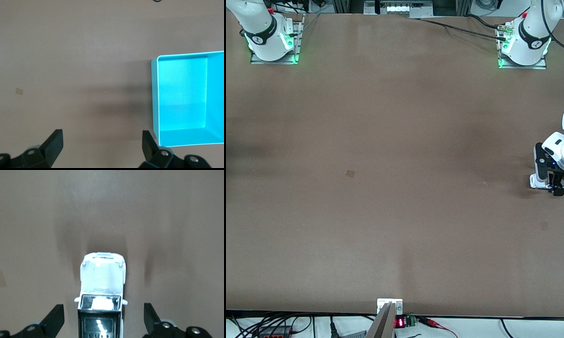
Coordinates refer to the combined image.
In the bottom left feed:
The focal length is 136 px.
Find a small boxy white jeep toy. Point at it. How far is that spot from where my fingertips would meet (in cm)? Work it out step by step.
Where the fingertips would meet: pixel (104, 306), depth: about 16.4 cm
Small boxy white jeep toy: pixel (102, 285), depth: about 14.4 cm
Forward = object depth - fingertip depth = 14.4 - 16.4 = -2.0 cm
Right of the fingertips: about -0.1 cm
Down from the fingertips: about -3.0 cm
Total distance = sqrt(forward^2 + right^2 + down^2) = sqrt((-2.0)^2 + (-0.1)^2 + (-3.0)^2) = 3.6 cm
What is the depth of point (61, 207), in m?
0.158
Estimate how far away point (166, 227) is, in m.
0.157
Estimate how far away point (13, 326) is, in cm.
19.5
